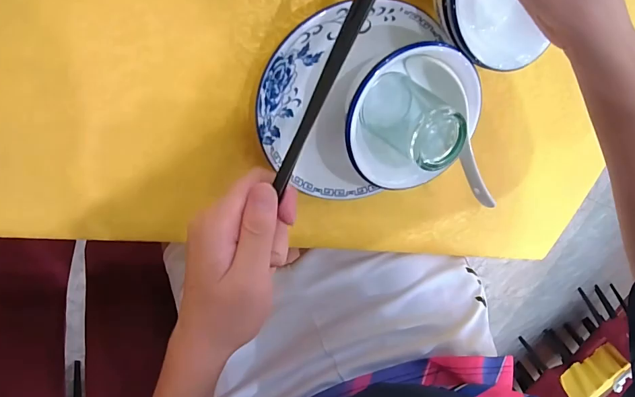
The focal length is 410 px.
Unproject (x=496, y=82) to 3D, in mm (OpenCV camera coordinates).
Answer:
(163, -113, 348)

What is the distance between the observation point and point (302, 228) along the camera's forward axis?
1.193 ft

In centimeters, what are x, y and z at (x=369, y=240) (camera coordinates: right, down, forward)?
(5.2, 4.1, 41.0)

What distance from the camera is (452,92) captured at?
0.275 metres

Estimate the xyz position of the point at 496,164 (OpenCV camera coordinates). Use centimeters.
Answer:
(19.2, -4.2, 41.5)

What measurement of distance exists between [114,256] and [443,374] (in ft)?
1.695

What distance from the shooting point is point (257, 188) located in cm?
24.4

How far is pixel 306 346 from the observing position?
1.491ft

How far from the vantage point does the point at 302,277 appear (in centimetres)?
48.6

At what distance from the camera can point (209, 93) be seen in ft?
0.875

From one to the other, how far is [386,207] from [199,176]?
181 millimetres

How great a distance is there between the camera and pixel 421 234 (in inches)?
17.06

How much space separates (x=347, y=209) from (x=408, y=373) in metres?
0.191

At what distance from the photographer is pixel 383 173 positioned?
302mm

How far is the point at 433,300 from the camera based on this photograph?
0.451 metres
